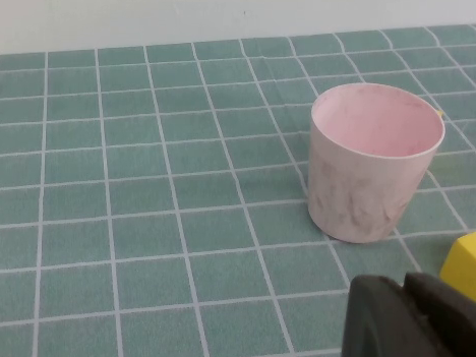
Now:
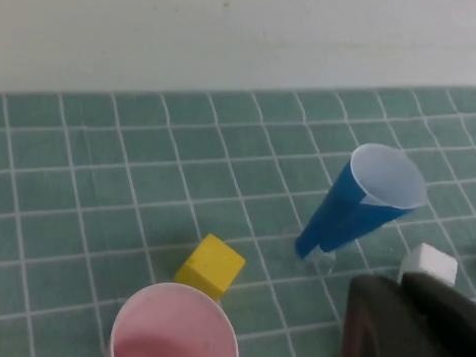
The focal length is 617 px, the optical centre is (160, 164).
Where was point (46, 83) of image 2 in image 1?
[226, 29]
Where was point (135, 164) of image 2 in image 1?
[316, 77]
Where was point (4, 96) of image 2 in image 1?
[191, 42]
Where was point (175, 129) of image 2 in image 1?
[351, 54]
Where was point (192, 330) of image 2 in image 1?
[394, 141]
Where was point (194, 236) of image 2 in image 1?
hidden
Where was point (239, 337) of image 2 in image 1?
[449, 188]
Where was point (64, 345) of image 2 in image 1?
[269, 190]
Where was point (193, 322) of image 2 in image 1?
[394, 131]
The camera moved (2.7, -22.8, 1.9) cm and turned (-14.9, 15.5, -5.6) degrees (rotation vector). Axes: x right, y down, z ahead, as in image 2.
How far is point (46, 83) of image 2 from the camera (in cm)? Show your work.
In image 1: (226, 29)
Lens distortion: small
Corrected for the turn = (226, 29) rotated by (14.9, -15.5, 5.6) degrees = (78, -156)
Parallax in y = -156 - 83 = -239 px
Pixels from centre = -156 - 164 = -320 px
Depth = (focal length * move down - pixels from centre * move ahead) / parallax = (617 * (-22.8) - (-320) * 1.9) / (-239) = (-14067.6 - (-608)) / (-239) = -13459.6 / (-239) = 56.3 cm
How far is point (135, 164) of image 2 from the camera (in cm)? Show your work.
In image 1: (316, 77)
Lens distortion: small
Corrected for the turn = (316, 77) rotated by (14.9, -15.5, 5.6) degrees = (166, -83)
Parallax in y = -83 - 164 = -247 px
Pixels from centre = -83 - 164 = -247 px
Depth = (focal length * move down - pixels from centre * move ahead) / parallax = (617 * (-22.8) - (-247) * 1.9) / (-247) = (-14067.6 - (-469.3)) / (-247) = -13598.3 / (-247) = 55.1 cm
